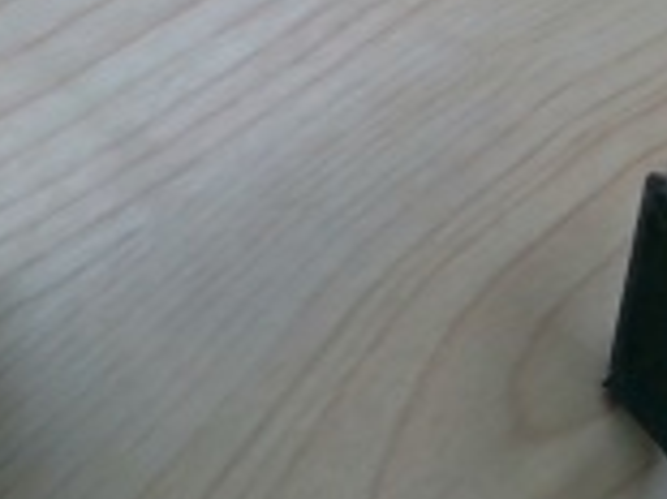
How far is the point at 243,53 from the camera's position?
5.48 inches

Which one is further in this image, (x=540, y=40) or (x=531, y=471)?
(x=540, y=40)

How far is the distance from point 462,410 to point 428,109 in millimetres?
44

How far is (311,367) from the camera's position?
0.396 feet

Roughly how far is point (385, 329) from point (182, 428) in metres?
0.029

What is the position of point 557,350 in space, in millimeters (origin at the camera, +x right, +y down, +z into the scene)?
(28, 13, 126)

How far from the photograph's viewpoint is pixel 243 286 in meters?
0.124

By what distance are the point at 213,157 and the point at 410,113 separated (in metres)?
0.029

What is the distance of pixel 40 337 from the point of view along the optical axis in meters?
0.118

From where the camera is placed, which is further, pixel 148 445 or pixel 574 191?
pixel 574 191

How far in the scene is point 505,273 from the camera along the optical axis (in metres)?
0.130

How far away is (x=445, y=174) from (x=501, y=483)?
0.043 metres

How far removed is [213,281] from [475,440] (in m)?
0.039

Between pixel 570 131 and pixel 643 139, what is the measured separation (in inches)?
0.41

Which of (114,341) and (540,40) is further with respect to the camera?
(540,40)

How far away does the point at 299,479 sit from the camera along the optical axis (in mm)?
115

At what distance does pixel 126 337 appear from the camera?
11.9 centimetres

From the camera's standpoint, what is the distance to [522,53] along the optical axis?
0.144 m

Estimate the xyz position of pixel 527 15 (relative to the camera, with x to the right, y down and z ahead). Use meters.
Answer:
(0.029, -0.036, 0.147)

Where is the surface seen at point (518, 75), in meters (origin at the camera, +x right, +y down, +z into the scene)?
(0.027, -0.026, 0.143)

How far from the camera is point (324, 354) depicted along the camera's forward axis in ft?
0.399
